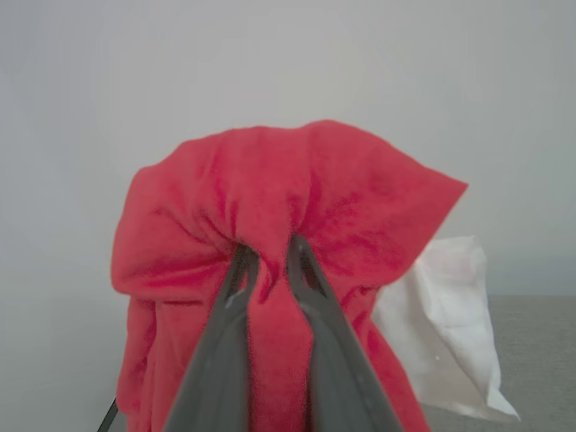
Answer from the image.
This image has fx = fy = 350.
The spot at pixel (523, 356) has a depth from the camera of 15.5 in.
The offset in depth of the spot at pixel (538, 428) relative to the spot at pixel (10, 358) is -9.0 in.
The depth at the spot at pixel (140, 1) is 18.6 in.
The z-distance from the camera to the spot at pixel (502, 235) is 21.9 in.
